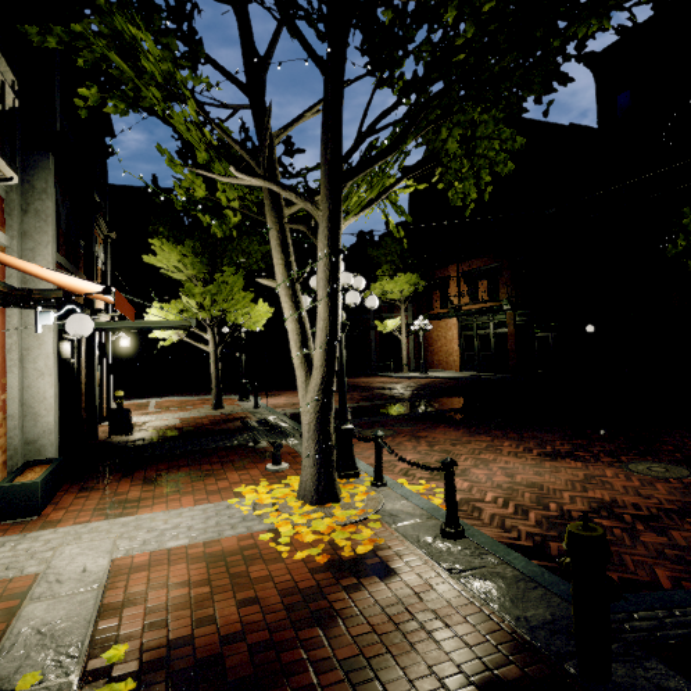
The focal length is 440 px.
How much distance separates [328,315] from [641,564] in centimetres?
447

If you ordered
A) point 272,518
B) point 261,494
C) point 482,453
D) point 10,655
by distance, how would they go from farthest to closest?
1. point 482,453
2. point 261,494
3. point 272,518
4. point 10,655

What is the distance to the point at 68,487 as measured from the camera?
767 centimetres

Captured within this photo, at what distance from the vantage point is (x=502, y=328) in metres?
25.2

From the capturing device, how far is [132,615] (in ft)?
13.0

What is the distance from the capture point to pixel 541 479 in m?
7.59

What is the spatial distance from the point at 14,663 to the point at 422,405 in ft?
45.2

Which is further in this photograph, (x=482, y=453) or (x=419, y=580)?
(x=482, y=453)

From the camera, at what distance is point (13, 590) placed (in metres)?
4.44

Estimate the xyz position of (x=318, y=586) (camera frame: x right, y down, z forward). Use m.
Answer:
(-0.26, 2.28, 4.35)

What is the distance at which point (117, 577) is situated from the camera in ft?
15.1

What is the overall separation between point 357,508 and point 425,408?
965 cm

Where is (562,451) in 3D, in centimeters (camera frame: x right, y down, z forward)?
(443, 213, 928)

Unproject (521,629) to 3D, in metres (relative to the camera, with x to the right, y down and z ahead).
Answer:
(1.36, 2.19, 3.60)

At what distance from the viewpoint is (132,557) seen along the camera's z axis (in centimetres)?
506

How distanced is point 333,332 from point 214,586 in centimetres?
329

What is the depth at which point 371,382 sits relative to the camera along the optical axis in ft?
85.6

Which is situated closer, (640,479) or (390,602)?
(390,602)

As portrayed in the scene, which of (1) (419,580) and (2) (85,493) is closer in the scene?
(1) (419,580)

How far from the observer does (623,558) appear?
4.92 metres

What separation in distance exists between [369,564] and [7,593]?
140 inches

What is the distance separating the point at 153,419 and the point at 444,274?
21673mm

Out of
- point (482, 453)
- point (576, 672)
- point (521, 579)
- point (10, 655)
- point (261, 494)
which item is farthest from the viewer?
point (482, 453)
